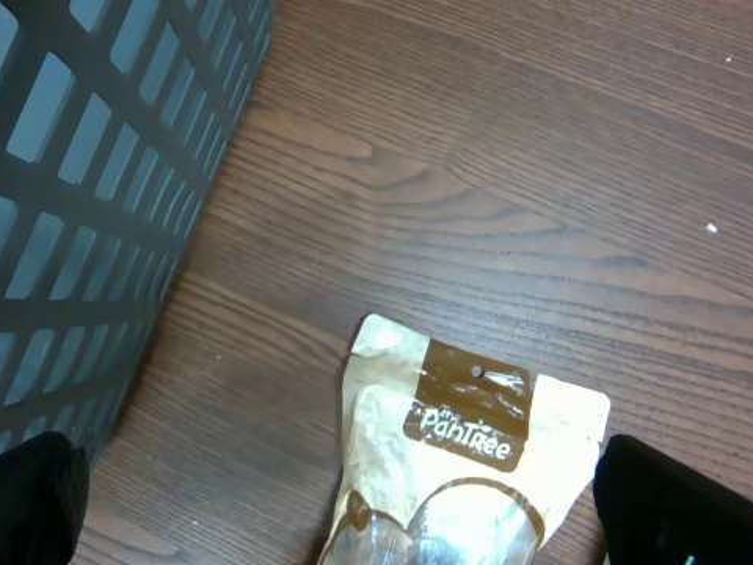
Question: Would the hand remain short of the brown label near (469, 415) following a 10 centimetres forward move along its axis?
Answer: yes

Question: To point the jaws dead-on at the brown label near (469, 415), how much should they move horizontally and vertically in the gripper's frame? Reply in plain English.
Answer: The alignment correction needed for the brown label near (469, 415) in gripper coordinates is 8.7 centimetres to the right and 13.0 centimetres down.

